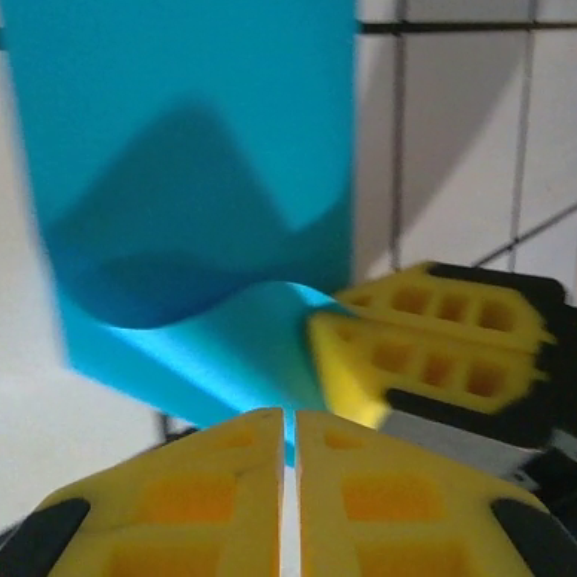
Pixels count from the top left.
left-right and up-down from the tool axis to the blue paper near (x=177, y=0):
Left 24mm and up 59mm.
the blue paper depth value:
127mm.
